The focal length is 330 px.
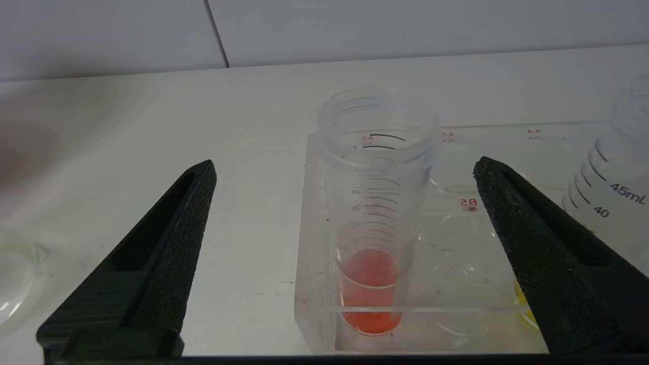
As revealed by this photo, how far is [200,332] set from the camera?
6.87 inches

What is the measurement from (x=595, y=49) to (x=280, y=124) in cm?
29.5

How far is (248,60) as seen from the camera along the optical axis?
0.324 metres

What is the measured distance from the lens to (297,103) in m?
0.285

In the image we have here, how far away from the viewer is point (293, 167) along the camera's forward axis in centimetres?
24.0

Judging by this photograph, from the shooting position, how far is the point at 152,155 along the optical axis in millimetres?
259

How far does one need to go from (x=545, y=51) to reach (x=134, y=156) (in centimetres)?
37.3

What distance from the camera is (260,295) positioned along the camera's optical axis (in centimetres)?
18.4

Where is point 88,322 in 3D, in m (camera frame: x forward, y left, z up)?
(0.060, 0.043, -0.027)

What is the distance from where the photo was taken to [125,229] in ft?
0.715

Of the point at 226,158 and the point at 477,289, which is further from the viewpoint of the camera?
the point at 226,158

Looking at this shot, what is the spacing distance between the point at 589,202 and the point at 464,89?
0.675ft

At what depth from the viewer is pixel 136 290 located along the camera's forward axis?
0.219ft

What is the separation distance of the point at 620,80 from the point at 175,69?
0.404 meters

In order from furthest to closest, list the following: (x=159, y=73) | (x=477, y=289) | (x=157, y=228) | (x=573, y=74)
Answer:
(x=159, y=73) → (x=573, y=74) → (x=477, y=289) → (x=157, y=228)

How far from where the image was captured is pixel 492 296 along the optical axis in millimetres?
169

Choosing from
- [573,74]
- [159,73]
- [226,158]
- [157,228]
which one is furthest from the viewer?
[159,73]

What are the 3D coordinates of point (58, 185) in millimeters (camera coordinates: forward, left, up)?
(247, 201, -4)

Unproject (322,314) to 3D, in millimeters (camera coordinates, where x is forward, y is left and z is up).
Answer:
(172, -1, -71)

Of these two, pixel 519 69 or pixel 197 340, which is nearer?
pixel 197 340

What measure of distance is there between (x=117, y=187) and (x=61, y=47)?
184mm

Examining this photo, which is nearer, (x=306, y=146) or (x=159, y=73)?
(x=306, y=146)

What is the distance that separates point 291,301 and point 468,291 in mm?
95
